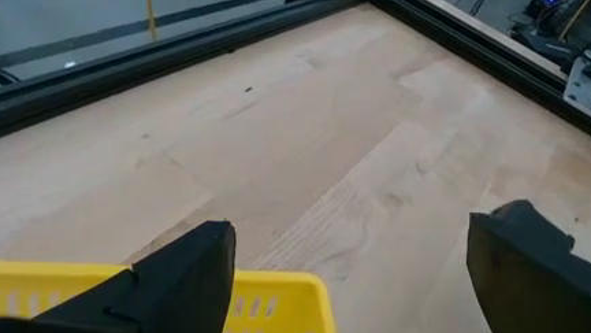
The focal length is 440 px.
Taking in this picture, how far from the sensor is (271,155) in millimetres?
323

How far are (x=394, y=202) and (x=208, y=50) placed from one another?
0.670 feet

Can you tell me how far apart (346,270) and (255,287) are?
0.097 meters

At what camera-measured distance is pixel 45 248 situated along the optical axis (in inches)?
8.87

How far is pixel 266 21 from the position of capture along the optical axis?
0.437m

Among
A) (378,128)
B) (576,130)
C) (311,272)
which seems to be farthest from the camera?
(576,130)

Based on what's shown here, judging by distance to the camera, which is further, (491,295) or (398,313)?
(398,313)

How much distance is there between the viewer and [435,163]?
378mm

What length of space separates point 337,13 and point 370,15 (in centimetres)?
5.2

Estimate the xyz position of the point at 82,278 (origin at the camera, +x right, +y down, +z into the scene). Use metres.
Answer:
(-0.078, 0.041, 0.166)

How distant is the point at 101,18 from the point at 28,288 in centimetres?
197.6

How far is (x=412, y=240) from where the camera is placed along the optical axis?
0.305 m

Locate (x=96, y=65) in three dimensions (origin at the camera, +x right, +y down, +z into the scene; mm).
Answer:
(-137, -70, 306)

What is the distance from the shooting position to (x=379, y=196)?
1.072ft

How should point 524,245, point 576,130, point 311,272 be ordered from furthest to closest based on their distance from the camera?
1. point 576,130
2. point 311,272
3. point 524,245

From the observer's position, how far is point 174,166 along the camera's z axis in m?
0.288

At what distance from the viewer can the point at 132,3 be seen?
2032 millimetres

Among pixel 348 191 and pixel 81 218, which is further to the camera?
pixel 348 191

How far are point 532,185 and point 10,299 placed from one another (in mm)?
399

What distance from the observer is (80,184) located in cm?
25.8

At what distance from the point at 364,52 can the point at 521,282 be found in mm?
430

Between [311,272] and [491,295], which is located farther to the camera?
[311,272]

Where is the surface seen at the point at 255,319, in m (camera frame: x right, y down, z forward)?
(-0.018, 0.067, 0.198)
